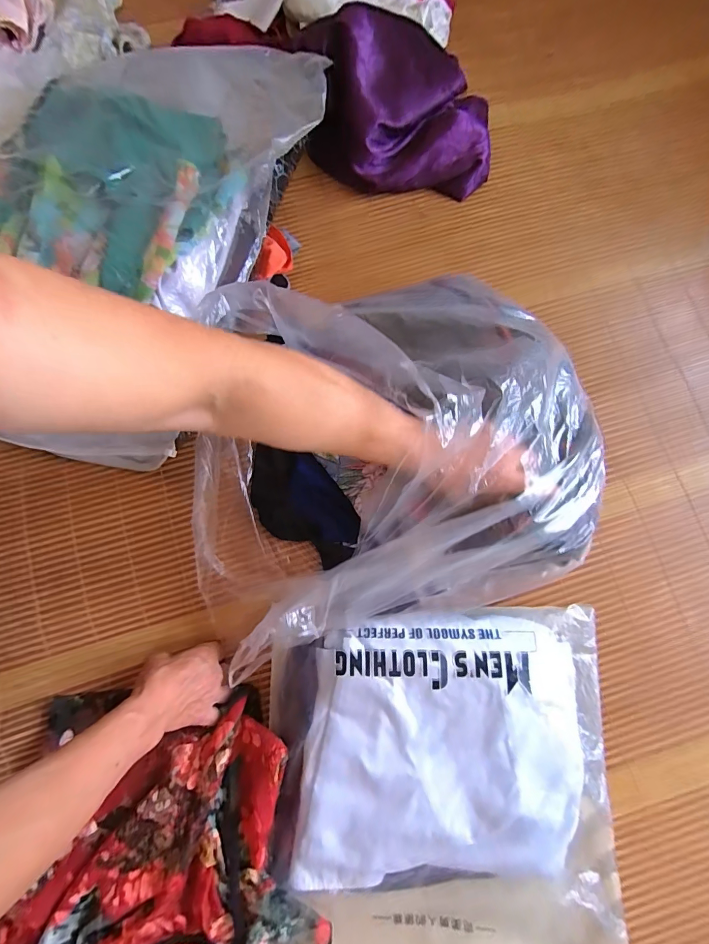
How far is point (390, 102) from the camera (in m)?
0.485
